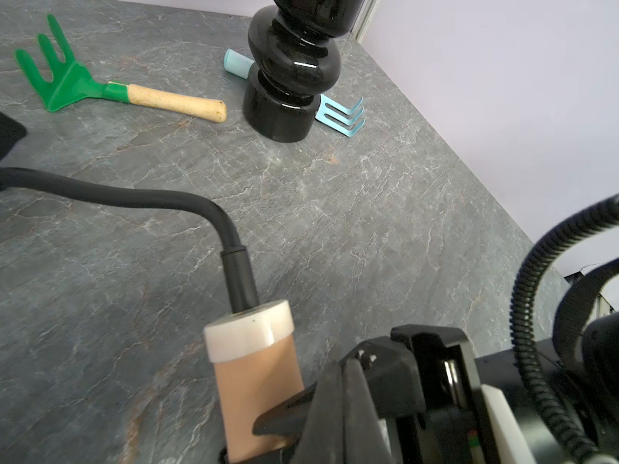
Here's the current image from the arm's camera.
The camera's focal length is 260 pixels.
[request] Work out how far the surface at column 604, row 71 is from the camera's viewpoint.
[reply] 0.362 meters
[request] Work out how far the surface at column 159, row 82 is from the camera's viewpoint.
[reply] 0.317 meters
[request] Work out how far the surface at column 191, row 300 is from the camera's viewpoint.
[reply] 0.219 meters
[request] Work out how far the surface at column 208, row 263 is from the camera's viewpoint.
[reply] 0.237 meters
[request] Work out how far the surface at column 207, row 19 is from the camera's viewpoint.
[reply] 0.413 meters
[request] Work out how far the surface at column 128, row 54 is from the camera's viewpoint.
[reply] 0.321 meters
